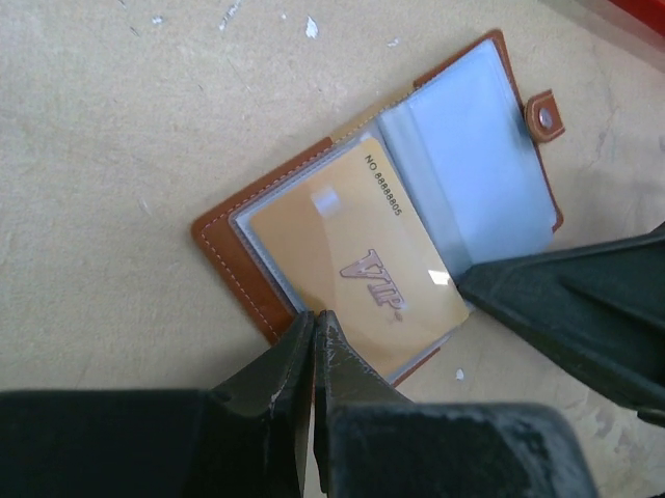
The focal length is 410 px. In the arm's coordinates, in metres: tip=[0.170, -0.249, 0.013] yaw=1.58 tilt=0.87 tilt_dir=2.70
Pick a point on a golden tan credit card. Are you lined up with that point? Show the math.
Golden tan credit card: pixel (345, 236)
Going straight down, the gripper lands at: (306, 315)
Offset right in the picture ≈ 0.010 m
Offset up in the picture ≈ 0.031 m
Picture right, in the arm's axes = (cos(yaw), sin(yaw)) = (cos(1.58), sin(1.58)) = (-0.009, 1.000)
Picture up, in the arm's axes = (-sin(yaw), cos(yaw)) = (-1.000, -0.009)
Move = offset right · picture right + offset up · picture up = 0.010 · (-0.009, 1.000) + 0.031 · (-1.000, -0.009) = (-0.031, 0.010) m
Target = tip + move = (0.170, -0.249) + (-0.031, 0.010) = (0.139, -0.239) m
Length of the move = √((-0.031)² + 0.010²) = 0.033 m
Lined up (within 0.02 m)? 0.033 ≥ 0.02, so no
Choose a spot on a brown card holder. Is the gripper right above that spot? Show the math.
Brown card holder: pixel (220, 243)
Going straight down, the gripper lands at: (306, 315)
Offset right in the picture ≈ -0.032 m
Offset up in the picture ≈ 0.029 m
Picture right, in the arm's axes = (cos(yaw), sin(yaw)) = (cos(1.58), sin(1.58)) = (-0.009, 1.000)
Picture up, in the arm's axes = (-sin(yaw), cos(yaw)) = (-1.000, -0.009)
Move = offset right · picture right + offset up · picture up = -0.032 · (-0.009, 1.000) + 0.029 · (-1.000, -0.009) = (-0.029, -0.032) m
Target = tip + move = (0.170, -0.249) + (-0.029, -0.032) = (0.141, -0.281) m
Length of the move = √((-0.029)² + (-0.032)²) = 0.043 m
Lined up (within 0.02 m)? 0.043 ≥ 0.02, so no
